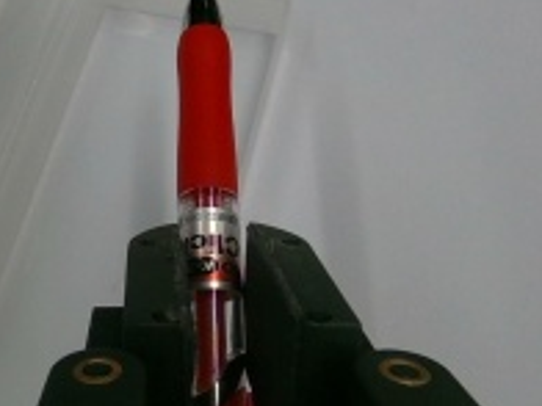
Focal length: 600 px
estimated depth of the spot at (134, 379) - 6.4 cm
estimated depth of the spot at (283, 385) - 7.6 cm
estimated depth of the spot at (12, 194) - 19.4 cm
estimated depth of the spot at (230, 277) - 9.4 cm
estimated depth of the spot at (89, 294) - 18.3 cm
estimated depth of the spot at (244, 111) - 20.9 cm
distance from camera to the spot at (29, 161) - 19.9 cm
